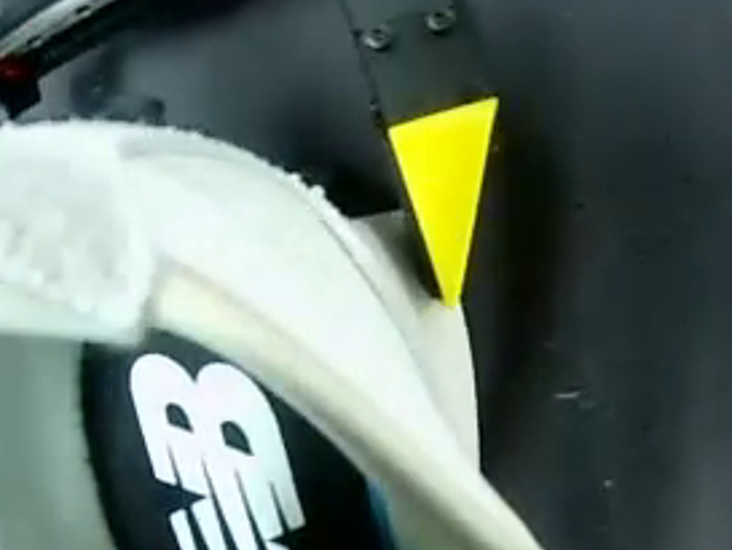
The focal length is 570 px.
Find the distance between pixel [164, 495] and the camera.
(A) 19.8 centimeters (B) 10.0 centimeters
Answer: (B)
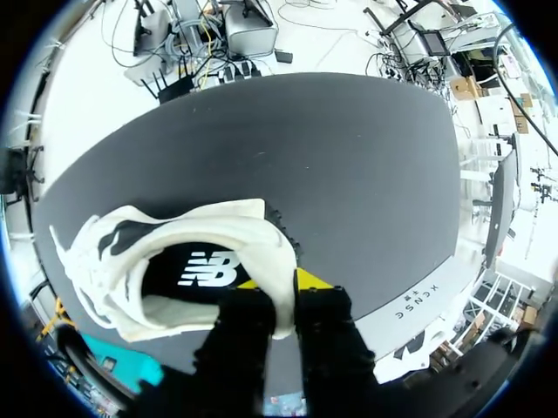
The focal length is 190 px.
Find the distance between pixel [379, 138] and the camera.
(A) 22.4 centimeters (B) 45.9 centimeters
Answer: (A)
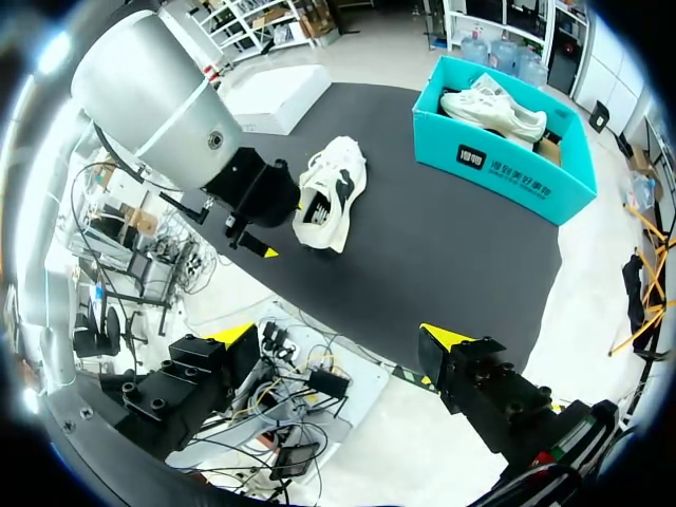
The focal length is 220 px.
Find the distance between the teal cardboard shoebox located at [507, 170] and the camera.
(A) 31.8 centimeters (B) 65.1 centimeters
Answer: (A)
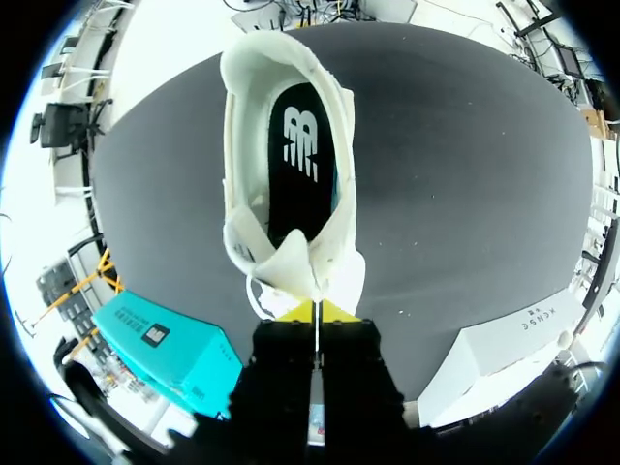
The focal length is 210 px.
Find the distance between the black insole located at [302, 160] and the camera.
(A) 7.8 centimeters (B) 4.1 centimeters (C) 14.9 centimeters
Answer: (C)
